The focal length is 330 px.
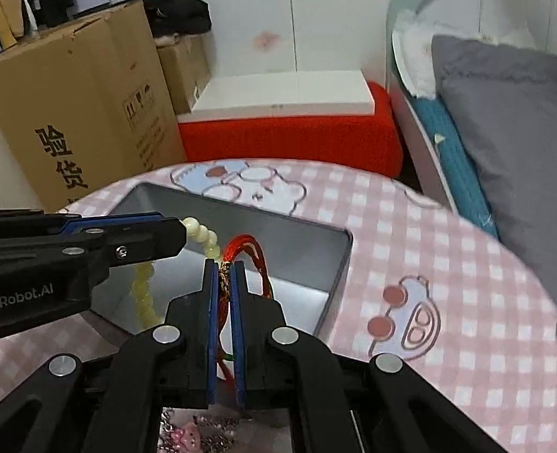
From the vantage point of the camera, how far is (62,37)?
1.642 feet

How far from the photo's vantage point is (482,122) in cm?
69.8

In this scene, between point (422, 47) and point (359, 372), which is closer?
point (359, 372)

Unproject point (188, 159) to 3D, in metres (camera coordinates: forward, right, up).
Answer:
(1.143, -0.318, 0.237)

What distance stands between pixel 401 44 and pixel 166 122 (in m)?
0.873

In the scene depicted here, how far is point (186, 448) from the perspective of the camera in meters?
0.150

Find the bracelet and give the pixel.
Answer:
(142, 284)

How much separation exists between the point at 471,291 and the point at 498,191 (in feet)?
1.680

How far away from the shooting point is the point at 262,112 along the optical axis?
106.2 centimetres

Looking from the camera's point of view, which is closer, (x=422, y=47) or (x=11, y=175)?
(x=11, y=175)

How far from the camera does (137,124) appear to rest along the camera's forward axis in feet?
2.533

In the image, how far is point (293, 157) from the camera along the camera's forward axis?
112.3 centimetres

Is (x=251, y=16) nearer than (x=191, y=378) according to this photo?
No

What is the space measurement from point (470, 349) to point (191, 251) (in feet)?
0.689

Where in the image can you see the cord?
[254,252]

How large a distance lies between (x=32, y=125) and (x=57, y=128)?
0.092m

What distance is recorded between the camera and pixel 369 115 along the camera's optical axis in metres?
1.031

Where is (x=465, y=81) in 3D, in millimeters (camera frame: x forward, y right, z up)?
(808, 574, 395)

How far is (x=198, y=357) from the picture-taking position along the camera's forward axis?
7.6cm
